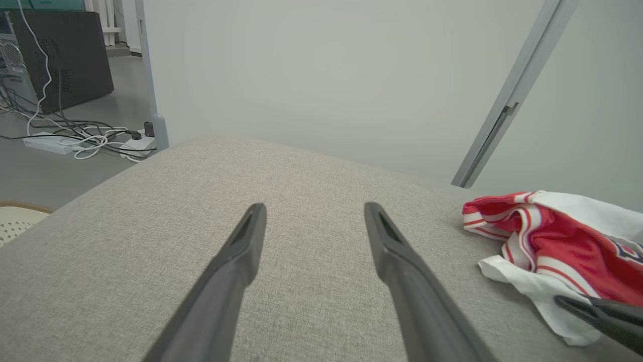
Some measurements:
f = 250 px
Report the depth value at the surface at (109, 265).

20.5 cm

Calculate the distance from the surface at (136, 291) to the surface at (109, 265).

4.2 cm

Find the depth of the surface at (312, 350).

17.3 cm

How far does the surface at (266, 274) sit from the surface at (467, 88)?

67.5 cm

